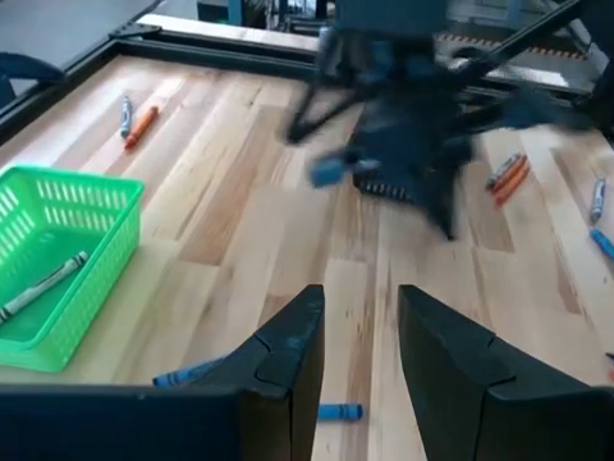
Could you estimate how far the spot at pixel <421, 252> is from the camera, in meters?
approx. 0.379 meters
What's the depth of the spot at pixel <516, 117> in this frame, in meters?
approx. 0.266 meters
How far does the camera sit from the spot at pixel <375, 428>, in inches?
approx. 10.3 inches
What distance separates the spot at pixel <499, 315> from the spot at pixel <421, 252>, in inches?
approx. 3.4 inches
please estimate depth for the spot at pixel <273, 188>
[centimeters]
approx. 43.4 centimeters
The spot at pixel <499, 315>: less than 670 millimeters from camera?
yes
